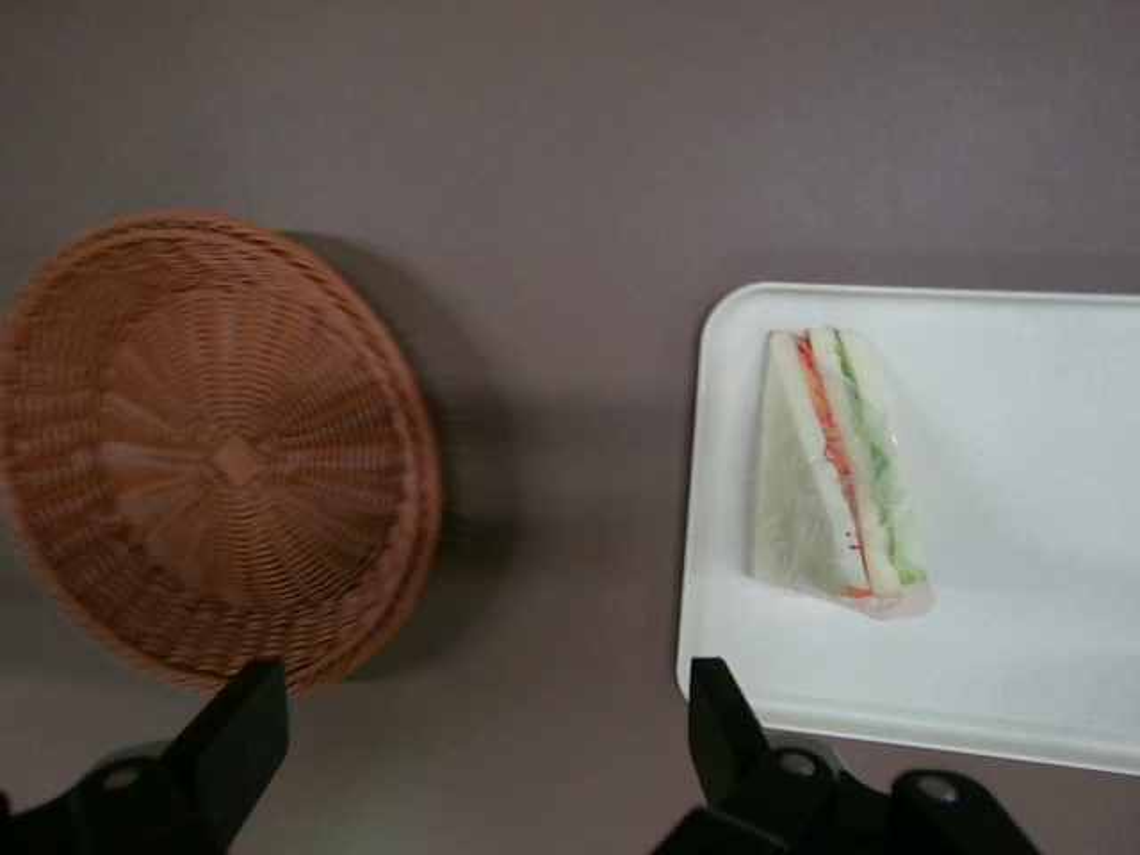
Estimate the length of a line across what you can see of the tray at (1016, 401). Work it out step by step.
Real span ≈ 26.6 cm
Opposite edges: (907, 744), (924, 291)
Span in the image = √((924 − 907)² + (744 − 291)²) = 453 px
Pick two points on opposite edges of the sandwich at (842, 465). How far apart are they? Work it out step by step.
Real span ≈ 15.1 cm
Opposite edges: (842, 330), (842, 602)
Span in the image = 602 − 330 = 272 px
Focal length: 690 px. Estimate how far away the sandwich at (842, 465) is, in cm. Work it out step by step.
Depth = focal length × real span / span in the image = 690 × 15.1 / 272 = 38.3 cm
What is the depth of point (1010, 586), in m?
0.383
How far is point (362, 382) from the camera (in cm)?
40.8
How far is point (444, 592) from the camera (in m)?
0.447
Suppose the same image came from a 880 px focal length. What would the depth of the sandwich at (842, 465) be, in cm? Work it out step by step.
Depth = focal length × real span / span in the image = 880 × 15.1 / 272 = 48.9 cm
